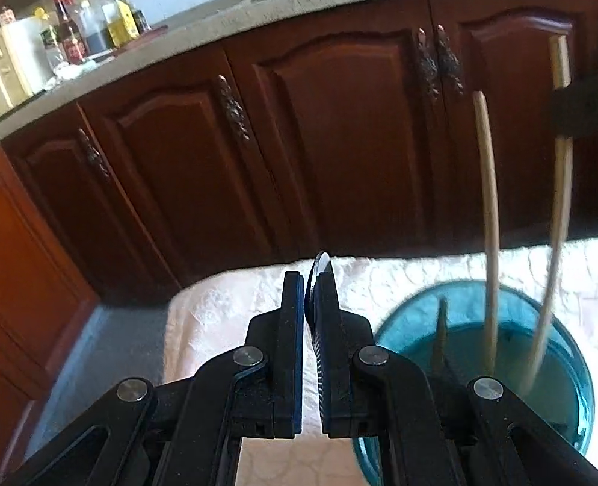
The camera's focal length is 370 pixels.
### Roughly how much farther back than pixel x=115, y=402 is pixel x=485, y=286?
Around 10.6 cm deeper.

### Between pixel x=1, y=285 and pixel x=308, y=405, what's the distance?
It's about 101.5 cm.

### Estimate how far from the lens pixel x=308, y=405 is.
It's 28.1 cm away.

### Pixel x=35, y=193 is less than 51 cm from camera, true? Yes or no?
no

